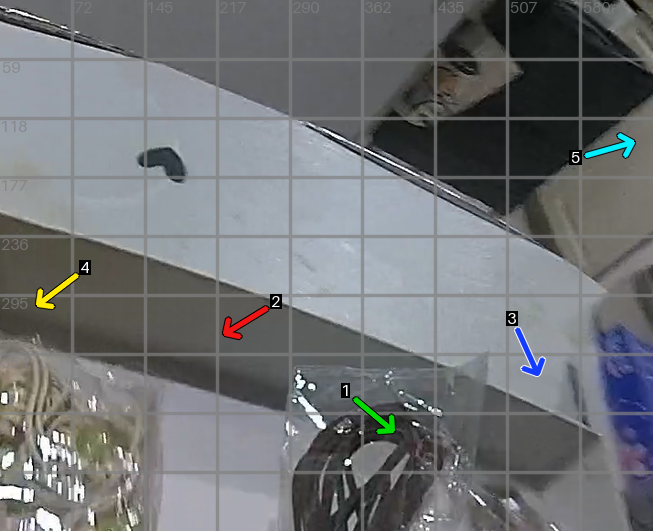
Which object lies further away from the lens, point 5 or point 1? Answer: point 5
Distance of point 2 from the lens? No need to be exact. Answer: approximately 269 mm
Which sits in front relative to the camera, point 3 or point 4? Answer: point 4
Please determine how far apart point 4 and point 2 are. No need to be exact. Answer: approximately 75 mm
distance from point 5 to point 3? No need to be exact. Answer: approximately 1973 mm
